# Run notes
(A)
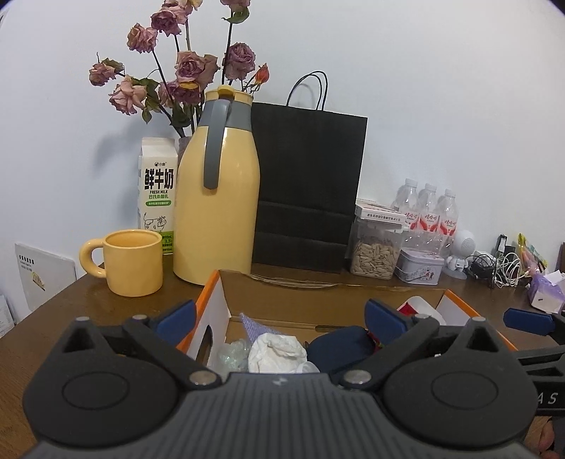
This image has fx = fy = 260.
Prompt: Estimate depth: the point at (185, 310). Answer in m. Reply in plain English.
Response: The point at (185, 310) sits 0.122 m from the camera.

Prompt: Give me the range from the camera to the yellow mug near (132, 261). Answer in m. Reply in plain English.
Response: Seen from the camera, the yellow mug near (132, 261) lies at a depth of 0.326 m.

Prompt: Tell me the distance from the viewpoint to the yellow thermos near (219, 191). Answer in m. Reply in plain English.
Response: The camera depth at the yellow thermos near (219, 191) is 0.373 m.

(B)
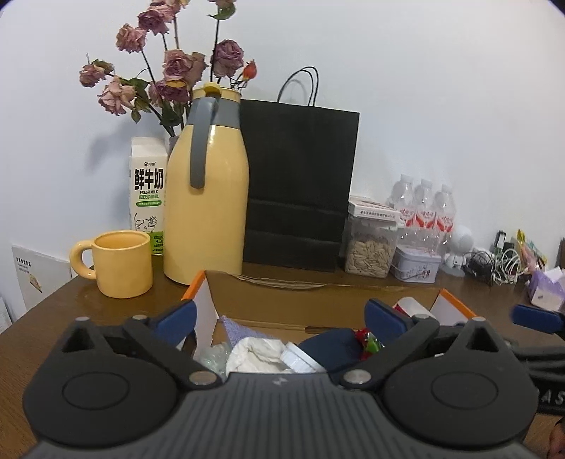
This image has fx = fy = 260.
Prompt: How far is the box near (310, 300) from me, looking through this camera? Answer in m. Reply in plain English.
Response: The box near (310, 300) lies at roughly 0.319 m from the camera.

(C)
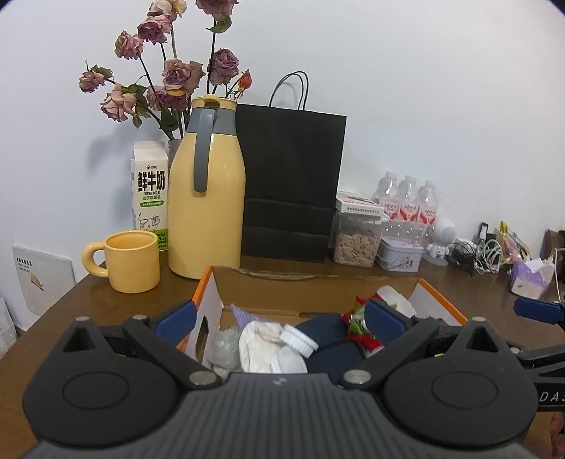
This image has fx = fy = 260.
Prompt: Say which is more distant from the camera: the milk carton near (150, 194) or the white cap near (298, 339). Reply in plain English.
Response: Between the milk carton near (150, 194) and the white cap near (298, 339), the more distant from the lens is the milk carton.

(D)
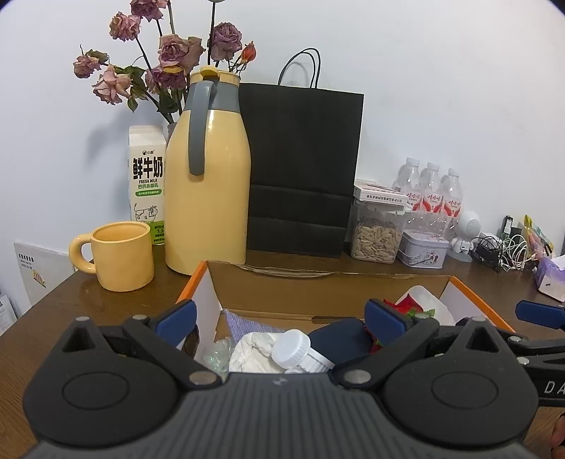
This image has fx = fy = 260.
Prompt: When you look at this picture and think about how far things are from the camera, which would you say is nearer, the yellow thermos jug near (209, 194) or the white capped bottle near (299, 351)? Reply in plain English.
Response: Of the yellow thermos jug near (209, 194) and the white capped bottle near (299, 351), the shallower in depth is the white capped bottle.

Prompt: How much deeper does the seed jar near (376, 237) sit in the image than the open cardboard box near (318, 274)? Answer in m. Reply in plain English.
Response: Relative to the open cardboard box near (318, 274), the seed jar near (376, 237) is further back by 0.203 m.

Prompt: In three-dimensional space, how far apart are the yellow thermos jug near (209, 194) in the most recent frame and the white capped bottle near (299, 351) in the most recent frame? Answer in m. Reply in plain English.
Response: The direct distance between the yellow thermos jug near (209, 194) in the most recent frame and the white capped bottle near (299, 351) in the most recent frame works out to 0.257 m.

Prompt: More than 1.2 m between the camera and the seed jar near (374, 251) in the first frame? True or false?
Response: false

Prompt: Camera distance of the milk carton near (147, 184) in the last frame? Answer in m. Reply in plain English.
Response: The milk carton near (147, 184) in the last frame has a depth from the camera of 0.442 m.

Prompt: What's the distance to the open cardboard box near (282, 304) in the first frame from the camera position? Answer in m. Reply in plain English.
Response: The depth of the open cardboard box near (282, 304) in the first frame is 0.328 m.

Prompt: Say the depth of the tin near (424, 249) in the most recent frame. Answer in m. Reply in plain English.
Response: The distance between the camera and the tin near (424, 249) in the most recent frame comes out to 0.504 m.

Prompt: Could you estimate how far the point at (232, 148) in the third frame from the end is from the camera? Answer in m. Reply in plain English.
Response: In camera coordinates, the point at (232, 148) in the third frame from the end has a depth of 0.381 m.

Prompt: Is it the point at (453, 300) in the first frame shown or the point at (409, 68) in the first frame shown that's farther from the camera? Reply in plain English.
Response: Between the point at (453, 300) in the first frame shown and the point at (409, 68) in the first frame shown, the object deeper in the scene is the point at (409, 68) in the first frame shown.

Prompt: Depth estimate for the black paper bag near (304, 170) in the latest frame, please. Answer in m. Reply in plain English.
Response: Seen from the camera, the black paper bag near (304, 170) in the latest frame lies at a depth of 0.490 m.

